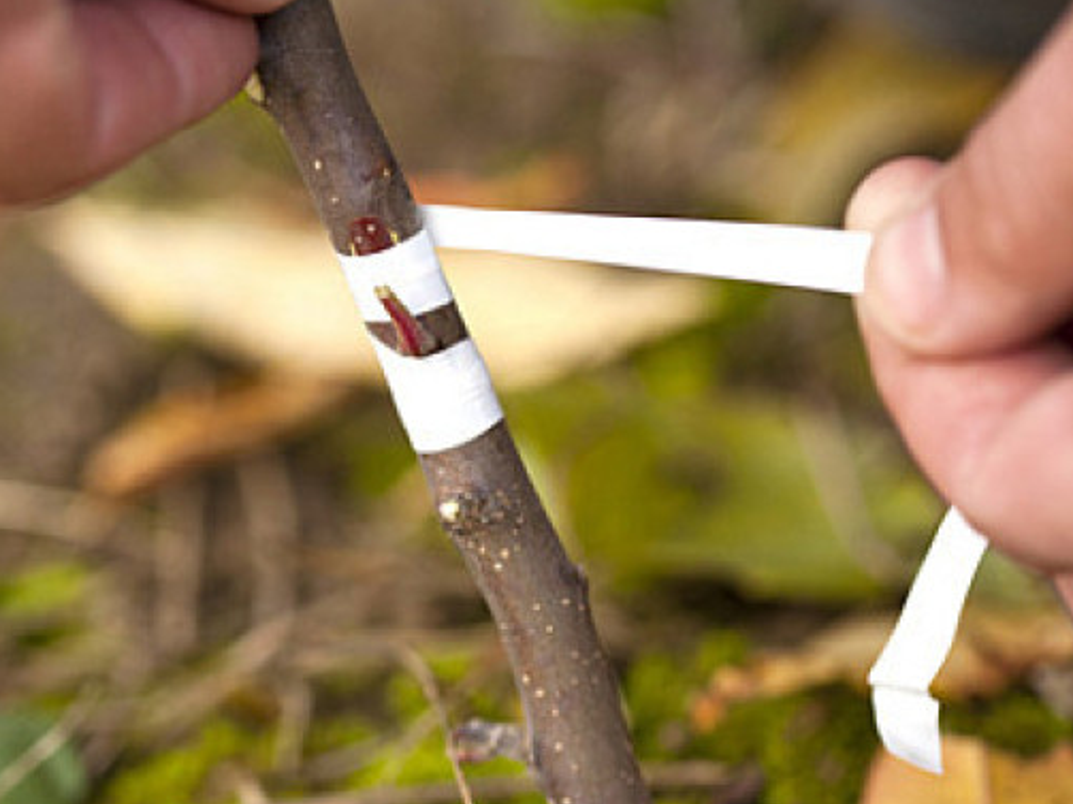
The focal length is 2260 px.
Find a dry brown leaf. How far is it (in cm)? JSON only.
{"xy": [312, 297], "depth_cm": 30.7}
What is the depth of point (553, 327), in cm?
29.9
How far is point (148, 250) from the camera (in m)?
0.320
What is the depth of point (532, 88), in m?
0.403
